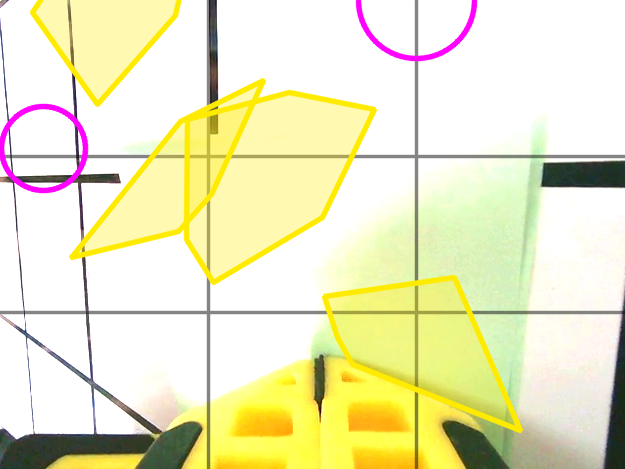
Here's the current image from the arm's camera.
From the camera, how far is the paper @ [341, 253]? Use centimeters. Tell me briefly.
Around 8.6 centimetres.
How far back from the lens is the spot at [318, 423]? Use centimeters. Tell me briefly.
Roughly 6.3 centimetres.
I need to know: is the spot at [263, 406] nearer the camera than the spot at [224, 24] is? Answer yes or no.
yes
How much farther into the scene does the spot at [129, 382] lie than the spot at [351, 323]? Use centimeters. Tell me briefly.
7.6 centimetres, approximately.
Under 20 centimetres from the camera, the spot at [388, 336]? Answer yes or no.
yes
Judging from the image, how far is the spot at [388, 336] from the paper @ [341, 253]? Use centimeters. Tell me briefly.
Approximately 2.0 centimetres.
